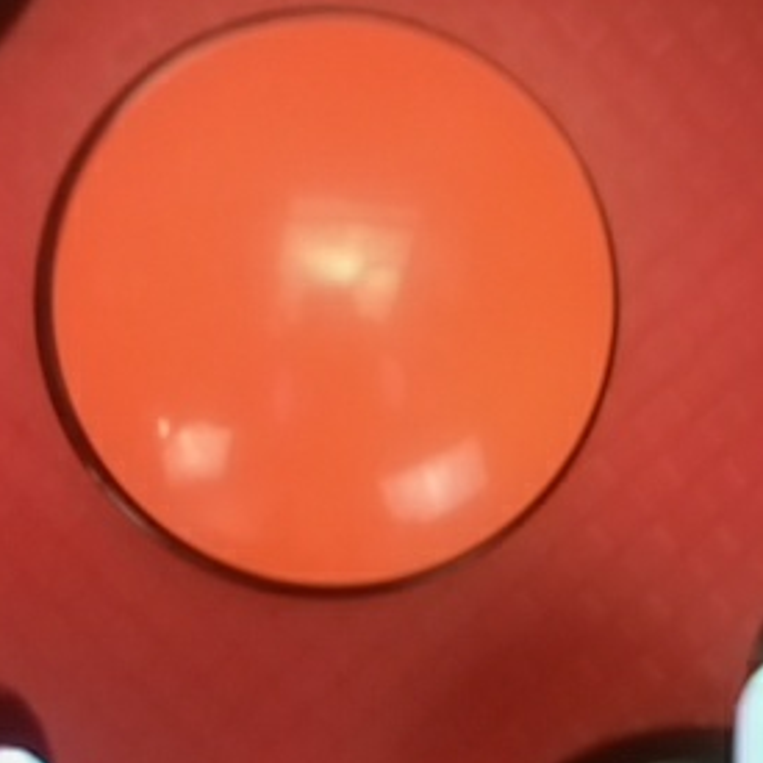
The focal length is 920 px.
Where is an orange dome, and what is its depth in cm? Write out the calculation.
Location: (334, 298)
Edge pixels: (331, 15), (331, 586)
Span in the image = 586 − 15 = 571 px
Actual span ≈ 7.4 cm
Distance = focal length × actual span ÷ span in the image = 920 × 7.4 ÷ 571 = 11.9 cm
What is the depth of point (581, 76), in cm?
15.4
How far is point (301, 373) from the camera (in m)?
0.118
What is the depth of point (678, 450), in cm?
16.1
